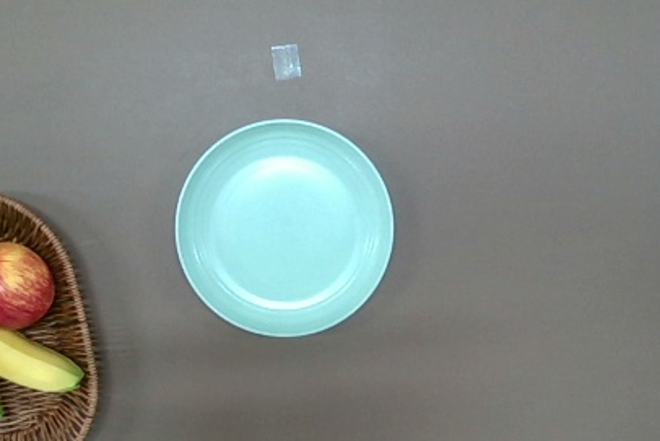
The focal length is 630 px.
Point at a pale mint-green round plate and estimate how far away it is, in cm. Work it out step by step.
Position in the image: (283, 210)
Opposite edges: (284, 119), (284, 336)
Size in the image = 336 - 119 = 217 px
Real size ≈ 19.7 cm
Distance from the camera = focal length * real size / size in the image = 630 * 19.7 / 217 = 57.2 cm
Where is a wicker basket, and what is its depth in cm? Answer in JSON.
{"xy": [41, 430], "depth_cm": 59.9}
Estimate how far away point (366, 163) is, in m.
0.566
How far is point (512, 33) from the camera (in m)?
0.580
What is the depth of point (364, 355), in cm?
61.6
